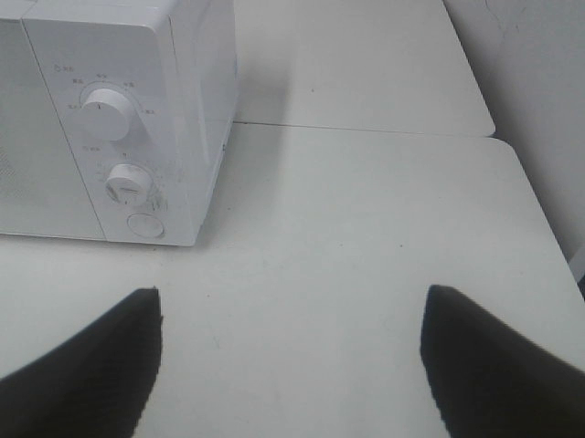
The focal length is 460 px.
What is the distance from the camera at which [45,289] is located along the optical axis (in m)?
0.455

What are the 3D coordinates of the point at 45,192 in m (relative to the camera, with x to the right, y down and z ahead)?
(-0.232, -0.008, 0.434)

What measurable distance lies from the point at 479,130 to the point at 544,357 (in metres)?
0.633

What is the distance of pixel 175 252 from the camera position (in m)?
0.492

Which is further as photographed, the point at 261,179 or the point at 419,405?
the point at 261,179

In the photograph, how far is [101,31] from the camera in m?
0.317

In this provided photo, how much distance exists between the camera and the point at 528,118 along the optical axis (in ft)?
2.115

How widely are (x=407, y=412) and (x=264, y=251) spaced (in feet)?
0.683

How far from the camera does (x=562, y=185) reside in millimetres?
561

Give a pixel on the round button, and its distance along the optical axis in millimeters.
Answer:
[144, 225], 456 millimeters

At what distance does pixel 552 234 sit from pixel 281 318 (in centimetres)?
32.9

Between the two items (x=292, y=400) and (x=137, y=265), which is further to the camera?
(x=137, y=265)

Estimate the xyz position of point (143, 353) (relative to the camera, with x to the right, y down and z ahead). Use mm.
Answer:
(-34, 35, 105)

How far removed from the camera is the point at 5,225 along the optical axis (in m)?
0.471

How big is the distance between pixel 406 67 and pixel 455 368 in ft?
2.443

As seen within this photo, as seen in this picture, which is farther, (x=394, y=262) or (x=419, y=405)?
(x=394, y=262)

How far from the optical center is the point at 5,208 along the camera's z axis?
452 mm

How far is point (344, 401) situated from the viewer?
0.382 meters
